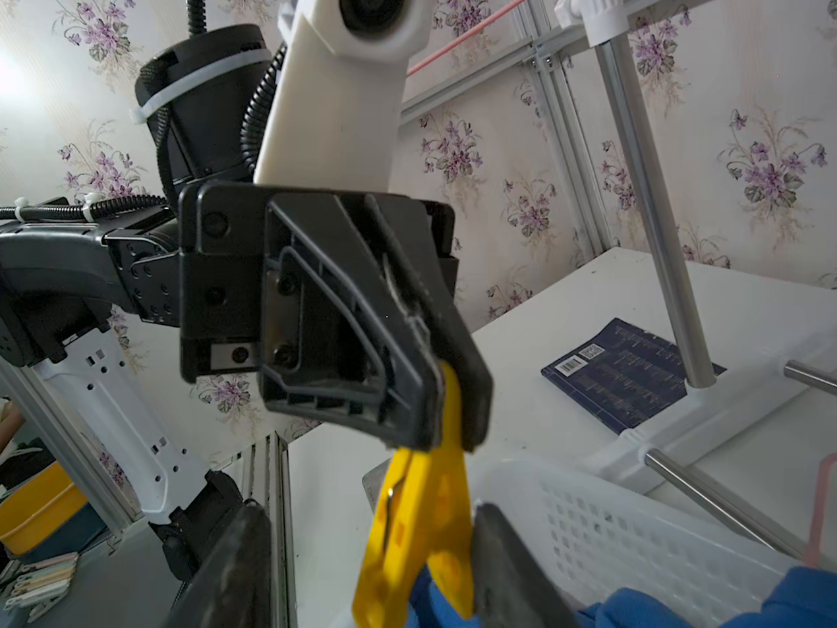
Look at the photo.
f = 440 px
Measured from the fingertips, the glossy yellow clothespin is 1.1 cm away.
